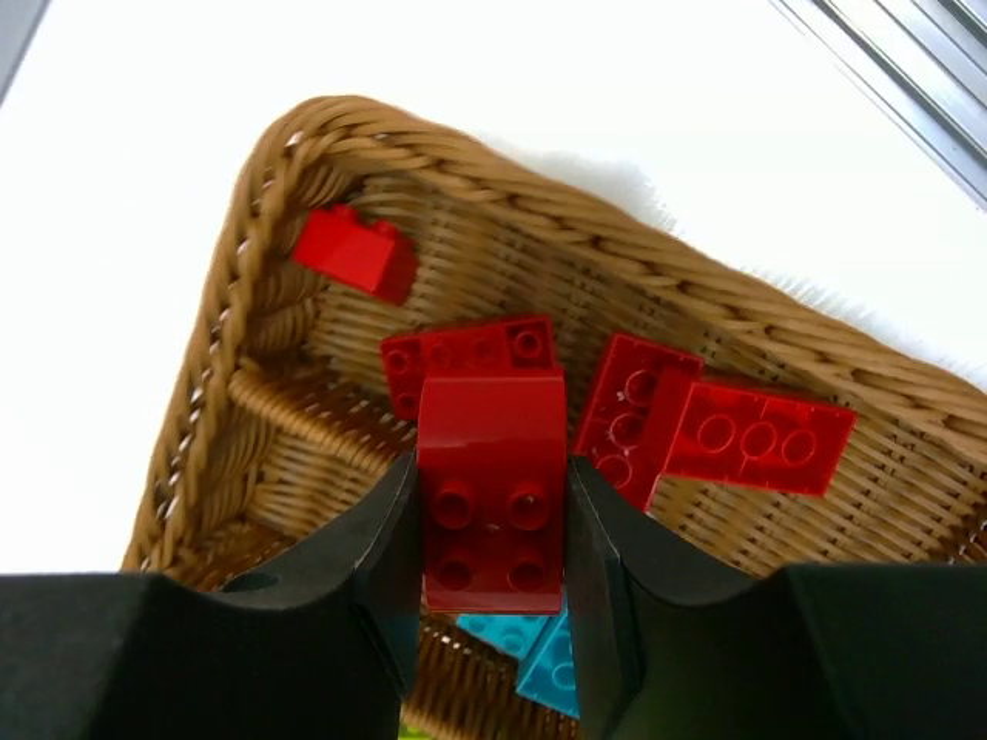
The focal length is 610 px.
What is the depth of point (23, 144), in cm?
26.0
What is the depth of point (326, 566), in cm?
8.0
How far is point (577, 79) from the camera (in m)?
0.213
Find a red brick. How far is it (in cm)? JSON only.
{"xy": [494, 494], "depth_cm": 13.1}
